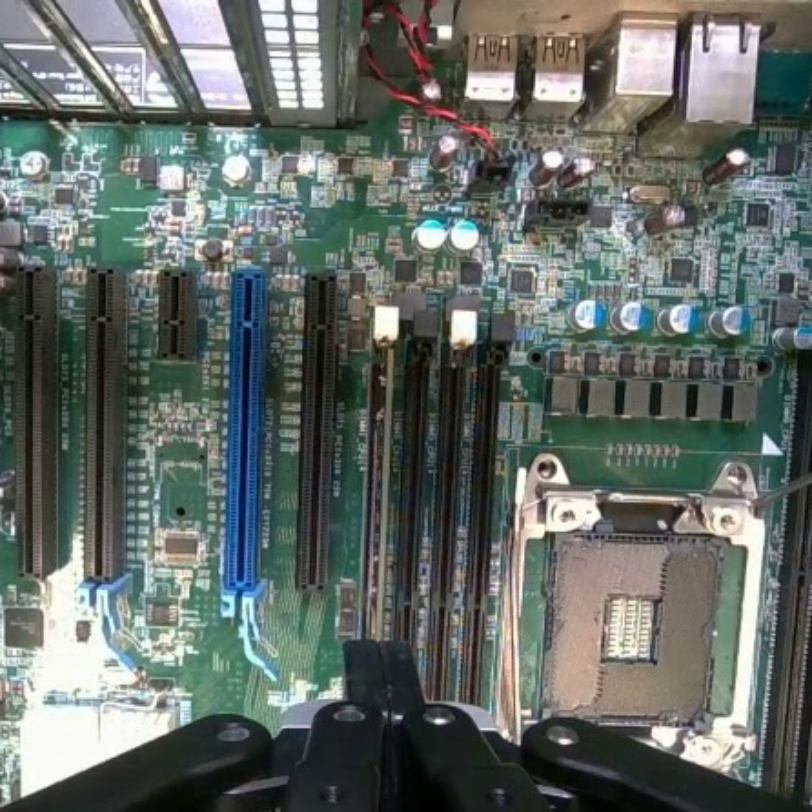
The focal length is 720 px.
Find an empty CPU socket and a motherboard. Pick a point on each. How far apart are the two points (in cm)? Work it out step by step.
Empty CPU socket: at (634, 619), depth ≈ 21.3 cm
Motherboard: at (195, 454), depth ≈ 21.3 cm
Difference in the image plane ≈ 14.0 cm
Depth difference = 21.3 − 21.3 = 0.0 cm
Straight-line distance = √(difference in the image plane² + depth difference²) = √(14.0² + 0.0²) = 14.0 cm
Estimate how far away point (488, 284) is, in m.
0.207
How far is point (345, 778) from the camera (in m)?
0.088
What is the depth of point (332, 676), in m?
0.218
